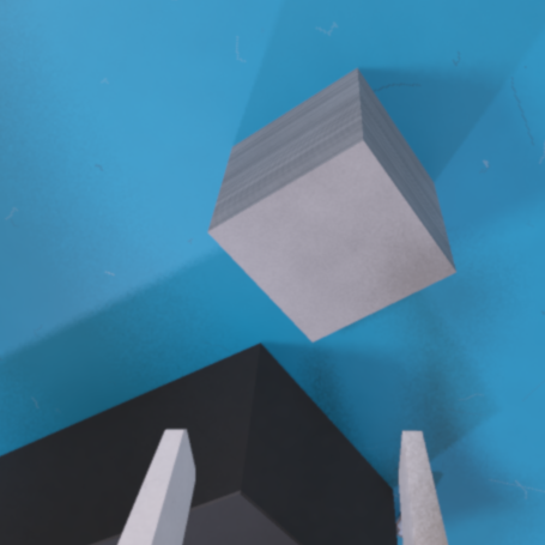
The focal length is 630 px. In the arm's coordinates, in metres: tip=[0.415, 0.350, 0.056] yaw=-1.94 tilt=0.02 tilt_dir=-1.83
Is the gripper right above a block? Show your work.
Block: pixel (332, 211)
Spot straight below the gripper: (308, 237)
Error right in the image ≈ 0.008 m
Error up in the image ≈ 0.010 m
Image right, in the arm's axes = (cos(yaw), sin(yaw)) = (cos(-1.94), sin(-1.94)) = (-0.361, -0.933)
Image up, in the arm's axes = (-sin(yaw), cos(yaw)) = (0.933, -0.361)
Move = error right × image right + error up × image up = 0.008 × (-0.361, -0.933) + 0.010 × (0.933, -0.361) = (0.006, -0.011) m
Target = tip + move = (0.415, 0.350) + (0.006, -0.011) = (0.421, 0.339) m
Distance to move = √(0.006² + (-0.011)²) = 0.013 m
Lined up (within 0.02 m)? 0.013 < 0.02, so yes
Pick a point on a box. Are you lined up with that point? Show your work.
Box: pixel (243, 484)
Spot straight below the gripper: (308, 237)
Error right in the image ≈ -0.026 m
Error up in the image ≈ -0.101 m
Image right, in the arm's axes = (cos(yaw), sin(yaw)) = (cos(-1.94), sin(-1.94)) = (-0.361, -0.933)
Image up, in the arm's axes = (-sin(yaw), cos(yaw)) = (0.933, -0.361)
Move = error right × image right + error up × image up = -0.026 × (-0.361, -0.933) + (-0.101) × (0.933, -0.361) = (-0.085, 0.061) m
Target = tip + move = (0.415, 0.350) + (-0.085, 0.061) = (0.330, 0.411) m
Distance to move = √((-0.085)² + 0.061²) = 0.105 m
Lined up (within 0.02 m)? 0.105 ≥ 0.02, so no
